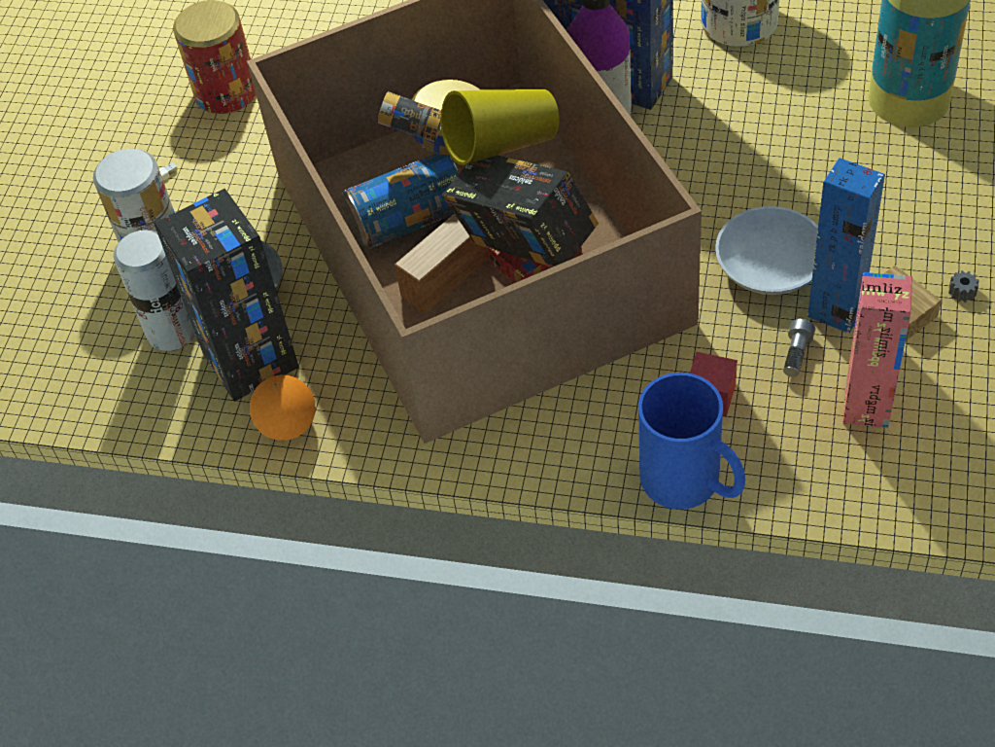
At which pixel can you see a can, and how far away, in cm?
(154, 291), 159.5 cm

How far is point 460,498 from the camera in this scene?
1546 mm

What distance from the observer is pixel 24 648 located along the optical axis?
1535mm

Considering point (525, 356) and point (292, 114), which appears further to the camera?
point (292, 114)

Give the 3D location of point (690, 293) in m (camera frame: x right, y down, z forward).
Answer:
(0.187, -0.078, 1.595)

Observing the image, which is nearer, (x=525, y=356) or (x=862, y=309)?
(x=862, y=309)

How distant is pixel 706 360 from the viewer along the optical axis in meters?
1.566

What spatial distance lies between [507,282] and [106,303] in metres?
0.420

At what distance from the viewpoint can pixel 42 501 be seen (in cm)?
253.9

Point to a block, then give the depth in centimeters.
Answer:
[438,265], 164.2 centimeters

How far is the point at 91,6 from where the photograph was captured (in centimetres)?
199.8

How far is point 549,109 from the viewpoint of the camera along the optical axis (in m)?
1.615

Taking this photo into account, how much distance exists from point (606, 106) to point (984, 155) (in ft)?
1.408

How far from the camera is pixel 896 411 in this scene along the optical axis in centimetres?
156.2

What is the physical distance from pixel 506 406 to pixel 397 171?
0.939ft

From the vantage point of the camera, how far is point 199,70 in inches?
71.42

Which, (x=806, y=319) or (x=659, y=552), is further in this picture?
(x=659, y=552)

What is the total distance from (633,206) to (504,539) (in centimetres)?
88.4

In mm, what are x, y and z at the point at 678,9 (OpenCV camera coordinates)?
(210, -422, 1912)
